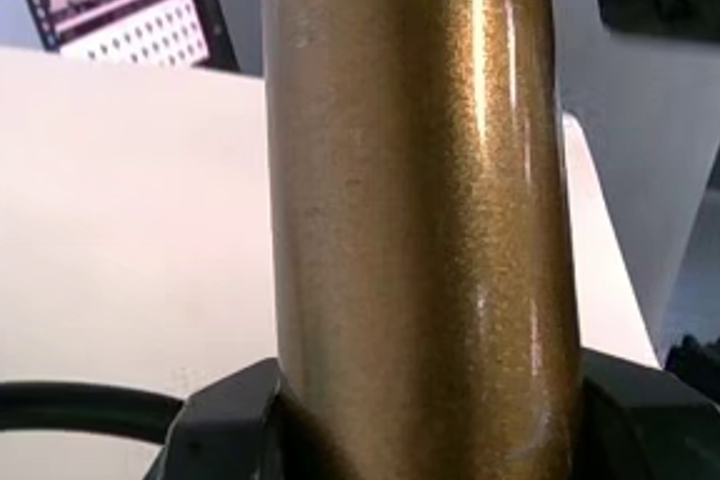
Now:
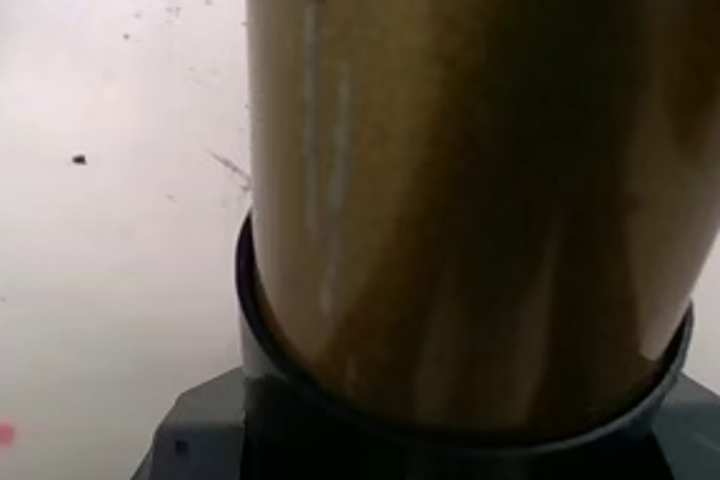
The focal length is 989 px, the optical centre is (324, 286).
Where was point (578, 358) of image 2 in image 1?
on the gripper
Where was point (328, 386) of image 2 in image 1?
on the gripper
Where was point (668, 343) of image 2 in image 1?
on the gripper
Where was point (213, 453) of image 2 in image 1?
on the gripper
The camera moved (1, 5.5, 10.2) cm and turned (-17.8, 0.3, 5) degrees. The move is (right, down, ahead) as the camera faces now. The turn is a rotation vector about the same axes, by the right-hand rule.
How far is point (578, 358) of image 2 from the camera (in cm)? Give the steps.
In image 1: it moves with the camera, so can't triangulate
Depth ≈ 6.0 cm
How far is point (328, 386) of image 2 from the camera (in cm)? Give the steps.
In image 1: it moves with the camera, so can't triangulate
Depth ≈ 6.6 cm
